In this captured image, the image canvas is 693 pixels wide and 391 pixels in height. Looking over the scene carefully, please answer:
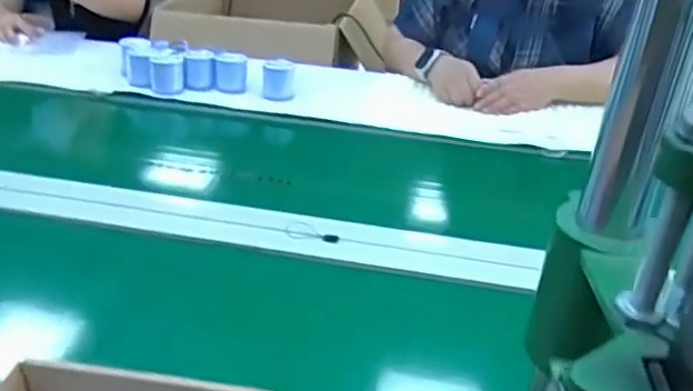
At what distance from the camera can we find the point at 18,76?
128.2 centimetres

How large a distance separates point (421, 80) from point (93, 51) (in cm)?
65.4

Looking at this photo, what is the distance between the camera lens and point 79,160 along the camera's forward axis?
145.8 centimetres

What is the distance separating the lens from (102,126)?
1468mm

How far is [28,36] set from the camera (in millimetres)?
1309

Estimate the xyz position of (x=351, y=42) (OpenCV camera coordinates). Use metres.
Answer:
(0.011, -0.321, 1.377)

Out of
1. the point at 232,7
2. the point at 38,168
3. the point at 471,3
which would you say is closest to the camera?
the point at 471,3

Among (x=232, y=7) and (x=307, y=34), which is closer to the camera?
(x=307, y=34)

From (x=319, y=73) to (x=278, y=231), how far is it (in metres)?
0.488

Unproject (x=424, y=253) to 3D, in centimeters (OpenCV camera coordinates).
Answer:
(8.8, 6.6, 73.7)

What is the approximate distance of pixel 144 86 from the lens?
1141 mm

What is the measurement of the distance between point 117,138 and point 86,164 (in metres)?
0.093

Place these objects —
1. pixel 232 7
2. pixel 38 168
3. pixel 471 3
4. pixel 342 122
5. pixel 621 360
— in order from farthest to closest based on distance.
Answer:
pixel 232 7 → pixel 38 168 → pixel 471 3 → pixel 342 122 → pixel 621 360

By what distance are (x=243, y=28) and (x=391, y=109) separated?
365 millimetres

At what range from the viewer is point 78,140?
144.5 centimetres

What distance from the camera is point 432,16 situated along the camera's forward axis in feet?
4.302

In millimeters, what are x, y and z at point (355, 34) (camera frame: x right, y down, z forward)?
(20, -340, 1385)

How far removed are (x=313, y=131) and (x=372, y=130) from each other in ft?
0.386

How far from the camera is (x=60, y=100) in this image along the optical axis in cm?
140.4

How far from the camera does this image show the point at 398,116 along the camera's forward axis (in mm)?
1128

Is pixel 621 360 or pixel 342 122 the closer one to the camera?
pixel 621 360

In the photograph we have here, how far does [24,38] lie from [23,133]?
22.1cm

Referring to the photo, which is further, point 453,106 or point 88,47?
point 88,47
